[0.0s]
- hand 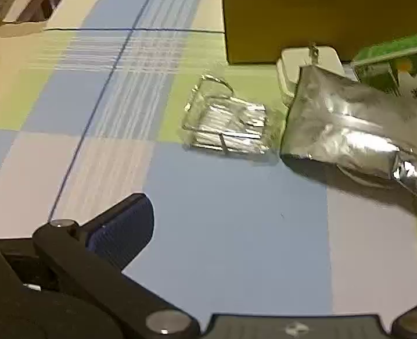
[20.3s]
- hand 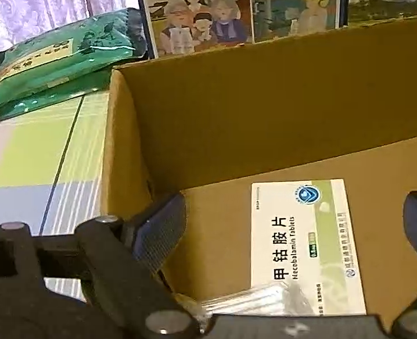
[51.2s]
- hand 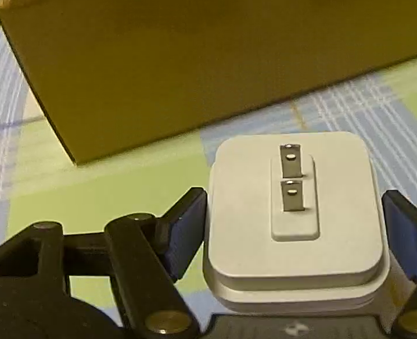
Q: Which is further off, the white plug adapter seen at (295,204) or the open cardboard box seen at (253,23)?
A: open cardboard box
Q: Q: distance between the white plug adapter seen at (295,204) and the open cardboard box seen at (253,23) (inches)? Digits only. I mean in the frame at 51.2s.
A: 5.9
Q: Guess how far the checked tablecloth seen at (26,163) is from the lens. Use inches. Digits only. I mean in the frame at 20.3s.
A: 16.6
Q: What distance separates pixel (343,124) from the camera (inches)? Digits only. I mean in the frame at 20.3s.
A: 13.3
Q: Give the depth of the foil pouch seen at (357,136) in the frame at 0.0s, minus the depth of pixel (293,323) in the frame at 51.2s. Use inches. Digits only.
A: 9.5
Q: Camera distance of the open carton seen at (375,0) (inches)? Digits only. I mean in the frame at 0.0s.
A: 14.2
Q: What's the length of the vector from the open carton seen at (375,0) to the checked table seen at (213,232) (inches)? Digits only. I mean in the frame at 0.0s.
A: 10.1
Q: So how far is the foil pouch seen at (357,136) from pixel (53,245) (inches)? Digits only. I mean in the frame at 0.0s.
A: 10.3
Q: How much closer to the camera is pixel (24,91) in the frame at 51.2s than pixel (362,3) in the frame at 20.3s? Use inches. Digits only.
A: 2.5
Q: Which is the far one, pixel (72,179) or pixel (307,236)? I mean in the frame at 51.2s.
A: pixel (72,179)
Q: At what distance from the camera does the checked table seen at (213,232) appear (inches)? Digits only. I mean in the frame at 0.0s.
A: 12.6
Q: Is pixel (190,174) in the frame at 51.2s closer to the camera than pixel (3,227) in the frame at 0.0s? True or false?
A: true
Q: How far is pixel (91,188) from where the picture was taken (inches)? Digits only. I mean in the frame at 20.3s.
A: 15.3
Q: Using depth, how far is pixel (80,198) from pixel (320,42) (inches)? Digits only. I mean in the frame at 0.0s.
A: 10.7
